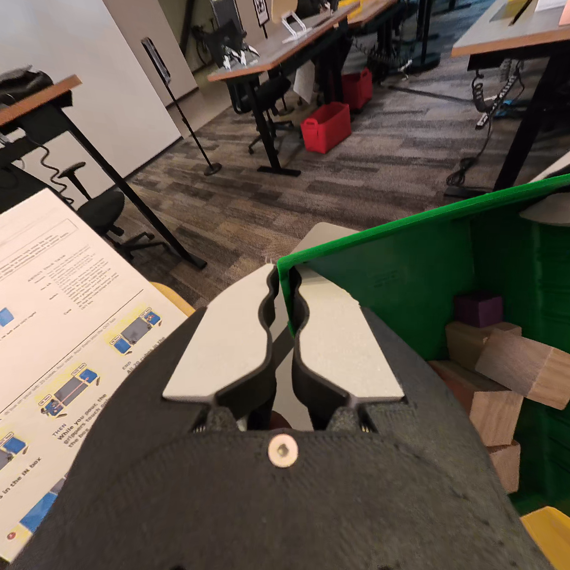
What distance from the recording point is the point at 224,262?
6.177ft

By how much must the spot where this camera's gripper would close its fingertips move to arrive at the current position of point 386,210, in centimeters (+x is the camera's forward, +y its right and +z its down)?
(155.1, 71.8, -51.9)

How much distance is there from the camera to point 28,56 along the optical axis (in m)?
2.65

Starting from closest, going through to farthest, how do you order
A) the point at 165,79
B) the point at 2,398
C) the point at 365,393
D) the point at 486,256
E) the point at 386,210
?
the point at 365,393
the point at 486,256
the point at 2,398
the point at 386,210
the point at 165,79

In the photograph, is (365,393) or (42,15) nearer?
(365,393)

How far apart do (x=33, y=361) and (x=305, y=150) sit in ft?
9.33

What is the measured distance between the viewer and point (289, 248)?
68.95 inches

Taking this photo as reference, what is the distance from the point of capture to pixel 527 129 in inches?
44.57

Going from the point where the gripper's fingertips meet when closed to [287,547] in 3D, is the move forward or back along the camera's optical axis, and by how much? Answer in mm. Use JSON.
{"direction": "back", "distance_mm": 105}

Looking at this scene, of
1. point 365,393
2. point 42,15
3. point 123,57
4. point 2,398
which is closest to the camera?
point 365,393

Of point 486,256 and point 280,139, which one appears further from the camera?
point 280,139

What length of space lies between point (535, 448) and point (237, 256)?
5.941ft

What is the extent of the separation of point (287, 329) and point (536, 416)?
0.41m

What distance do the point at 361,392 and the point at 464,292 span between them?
219 mm

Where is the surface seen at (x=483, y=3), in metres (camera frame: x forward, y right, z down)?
(3.770, 3.124, -4.434)

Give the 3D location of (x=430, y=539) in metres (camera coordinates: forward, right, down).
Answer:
(0.038, 0.023, 0.041)

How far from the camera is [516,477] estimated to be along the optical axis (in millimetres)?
204

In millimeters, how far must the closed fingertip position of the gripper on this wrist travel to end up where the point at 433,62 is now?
4110

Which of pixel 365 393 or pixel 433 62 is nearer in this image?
pixel 365 393

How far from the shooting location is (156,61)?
2.15 m

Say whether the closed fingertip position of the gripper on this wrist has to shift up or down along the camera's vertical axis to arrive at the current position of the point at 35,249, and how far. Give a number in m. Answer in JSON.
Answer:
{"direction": "up", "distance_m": 0.036}

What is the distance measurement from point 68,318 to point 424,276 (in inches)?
15.34

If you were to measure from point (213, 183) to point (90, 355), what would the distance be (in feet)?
9.42

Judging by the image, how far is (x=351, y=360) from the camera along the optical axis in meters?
0.07

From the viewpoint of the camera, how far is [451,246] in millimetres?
213

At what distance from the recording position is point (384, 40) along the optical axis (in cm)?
297.4

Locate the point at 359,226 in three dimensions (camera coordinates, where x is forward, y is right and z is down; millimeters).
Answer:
(1675, 525, -411)
